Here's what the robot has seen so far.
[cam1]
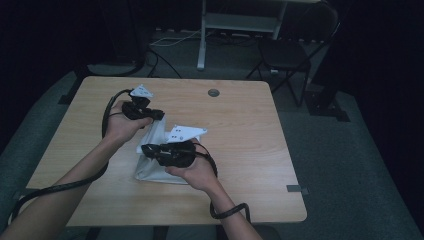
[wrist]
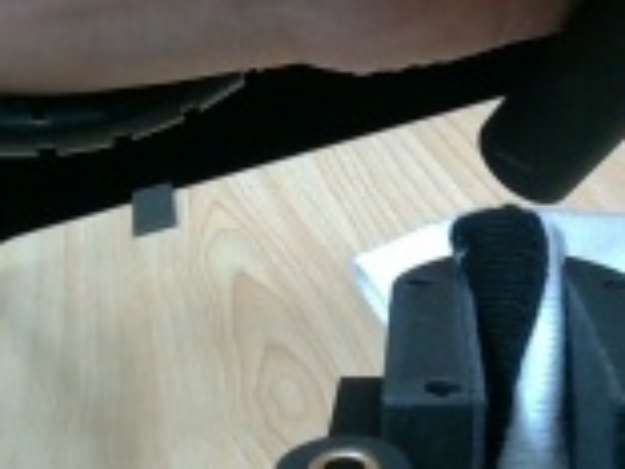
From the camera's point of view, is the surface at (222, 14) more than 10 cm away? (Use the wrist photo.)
yep
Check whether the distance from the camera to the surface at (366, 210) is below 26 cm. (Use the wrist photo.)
nope
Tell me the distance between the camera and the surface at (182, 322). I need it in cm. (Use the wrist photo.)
36.8 cm
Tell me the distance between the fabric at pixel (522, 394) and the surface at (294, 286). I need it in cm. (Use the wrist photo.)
28.2 cm
